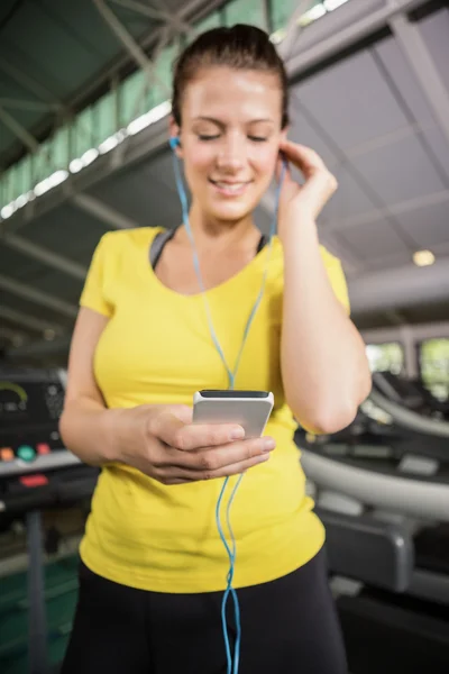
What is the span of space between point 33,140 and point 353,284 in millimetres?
6468

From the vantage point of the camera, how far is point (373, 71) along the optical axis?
502cm

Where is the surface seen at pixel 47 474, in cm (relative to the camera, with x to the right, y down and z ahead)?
(-50, 39, 136)

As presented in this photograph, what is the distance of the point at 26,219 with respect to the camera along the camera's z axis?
29.3 ft

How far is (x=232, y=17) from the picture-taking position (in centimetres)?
600

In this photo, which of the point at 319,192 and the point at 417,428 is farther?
the point at 417,428

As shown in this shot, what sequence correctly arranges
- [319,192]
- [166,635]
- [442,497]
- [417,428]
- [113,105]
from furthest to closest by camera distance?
1. [113,105]
2. [417,428]
3. [442,497]
4. [319,192]
5. [166,635]

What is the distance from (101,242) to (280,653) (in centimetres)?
68

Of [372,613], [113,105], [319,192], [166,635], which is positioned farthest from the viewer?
[113,105]

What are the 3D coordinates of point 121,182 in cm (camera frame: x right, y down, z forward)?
(-160, -241, 746)

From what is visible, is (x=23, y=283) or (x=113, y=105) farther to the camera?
(x=23, y=283)

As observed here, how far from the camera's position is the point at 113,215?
8180 millimetres

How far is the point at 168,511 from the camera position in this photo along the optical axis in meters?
0.62

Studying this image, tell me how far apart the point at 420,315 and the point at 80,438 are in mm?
10131

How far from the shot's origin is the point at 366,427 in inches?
171

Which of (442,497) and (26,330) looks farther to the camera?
(26,330)

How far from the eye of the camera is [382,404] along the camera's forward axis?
12.7 ft

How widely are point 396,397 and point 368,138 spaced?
324 centimetres

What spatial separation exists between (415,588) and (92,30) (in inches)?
295

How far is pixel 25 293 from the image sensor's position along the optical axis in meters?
11.5

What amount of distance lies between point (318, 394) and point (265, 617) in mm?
293

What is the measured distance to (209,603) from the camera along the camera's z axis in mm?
604

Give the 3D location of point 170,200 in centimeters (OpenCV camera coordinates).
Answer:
(-85, -213, 746)
